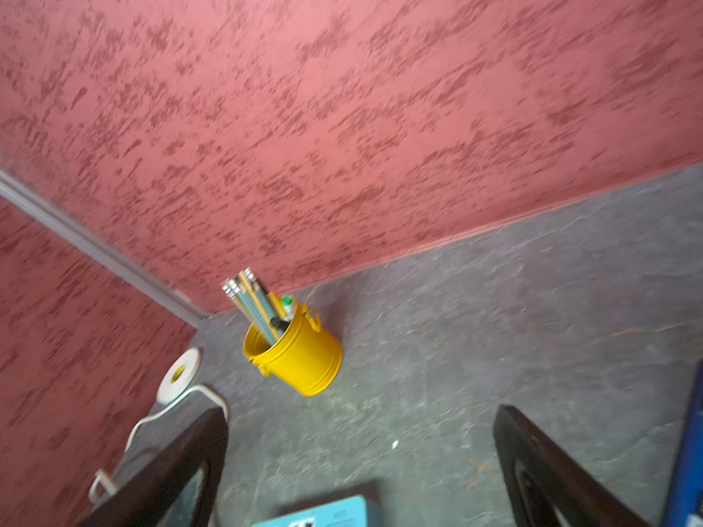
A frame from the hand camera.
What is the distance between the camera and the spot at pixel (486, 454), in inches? It's 11 inches away.
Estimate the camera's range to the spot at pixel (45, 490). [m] Estimated at 0.60 meters.
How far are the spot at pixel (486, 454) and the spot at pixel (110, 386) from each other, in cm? They're about 83 centimeters apart.
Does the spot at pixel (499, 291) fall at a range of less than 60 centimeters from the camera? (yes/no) yes
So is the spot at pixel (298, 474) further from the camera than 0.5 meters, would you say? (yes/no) no
